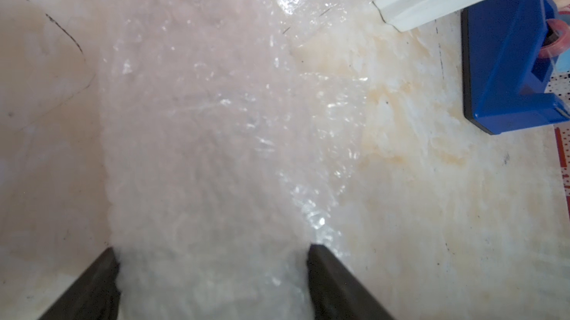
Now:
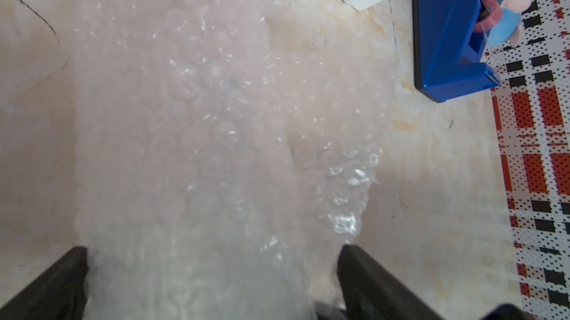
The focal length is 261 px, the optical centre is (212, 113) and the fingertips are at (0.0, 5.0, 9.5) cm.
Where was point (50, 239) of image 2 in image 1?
[61, 269]
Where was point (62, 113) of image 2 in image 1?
[83, 134]
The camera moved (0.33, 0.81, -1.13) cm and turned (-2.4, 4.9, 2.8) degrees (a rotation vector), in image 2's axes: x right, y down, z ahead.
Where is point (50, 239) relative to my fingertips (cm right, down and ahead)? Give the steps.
Match in image 1: (61, 269)
Lens distortion: small
Without the rotation = (61, 269) rotated by (2.4, -4.9, -2.8) degrees = (42, 270)
Shift in y = 270 - 239 = 31 px
Pixels from centre = 270 - 113 = 157 px
Depth = (focal length * move down - pixels from centre * move ahead) / shift = (261 * 0.81 - 157 * (-1.13)) / 31 = (211.41 - (-177.41)) / 31 = 388.82 / 31 = 12.5 cm
Right of the camera ~ -7.8 cm
Down from the camera ~ 5.7 cm
From the fingertips = (right, down, depth) - fingertips = (-7.8, 5.7, 12.5) - (0.0, 5.0, 9.5) = (-7.8, 0.7, 3.0) cm
Between the fingers? no
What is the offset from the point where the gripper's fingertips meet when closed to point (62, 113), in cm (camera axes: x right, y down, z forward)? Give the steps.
Match in image 1: (83, 134)
Lens distortion: small
Without the rotation = (83, 134) rotated by (2.4, -4.9, -2.8) degrees = (55, 131)
Shift in y = 131 - 113 = 18 px
Pixels from centre = 131 - 113 = 18 px
Depth = (focal length * move down - pixels from centre * move ahead) / shift = (261 * 0.81 - 18 * (-1.13)) / 18 = (211.41 - (-20.34)) / 18 = 231.75 / 18 = 12.9 cm
Right of the camera = (x - centre x) * depth / focal length = (62 - 212) * 12.9 / 261 = -7.4 cm
Down from the camera = (y - centre y) * depth / focal length = (113 - 113) * 12.9 / 261 = 0.0 cm
From the fingertips = (right, down, depth) - fingertips = (-7.4, 0.0, 12.9) - (0.0, 5.0, 9.5) = (-7.4, -5.0, 3.4) cm
Between the fingers? no
